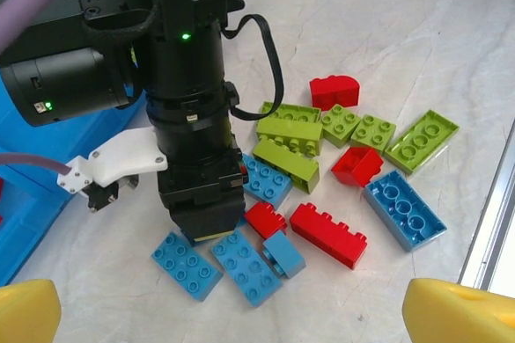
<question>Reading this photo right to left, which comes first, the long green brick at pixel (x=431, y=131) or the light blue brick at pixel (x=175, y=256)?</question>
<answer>The long green brick.</answer>
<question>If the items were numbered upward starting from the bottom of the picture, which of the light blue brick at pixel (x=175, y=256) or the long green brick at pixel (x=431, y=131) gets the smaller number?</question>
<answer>The light blue brick.</answer>
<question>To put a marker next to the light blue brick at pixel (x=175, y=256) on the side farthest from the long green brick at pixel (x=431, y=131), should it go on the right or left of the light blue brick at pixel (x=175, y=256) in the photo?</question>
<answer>Left.</answer>
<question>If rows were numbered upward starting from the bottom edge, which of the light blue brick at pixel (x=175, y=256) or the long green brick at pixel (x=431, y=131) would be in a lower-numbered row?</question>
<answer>The light blue brick.</answer>
